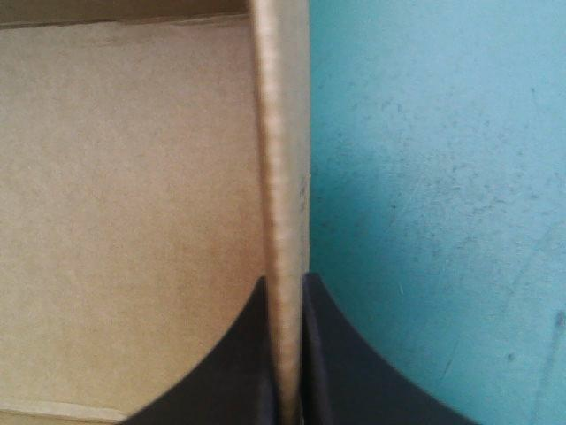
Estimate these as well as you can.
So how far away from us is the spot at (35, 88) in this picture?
approximately 177 mm
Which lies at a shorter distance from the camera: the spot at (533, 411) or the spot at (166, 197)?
the spot at (166, 197)
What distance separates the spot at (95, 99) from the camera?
approximately 173 mm
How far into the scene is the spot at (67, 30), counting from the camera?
approximately 171 mm
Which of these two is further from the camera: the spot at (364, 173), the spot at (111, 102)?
the spot at (364, 173)
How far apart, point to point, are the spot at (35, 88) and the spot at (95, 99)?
approximately 26 mm
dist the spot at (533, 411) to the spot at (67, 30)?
approximately 323 mm
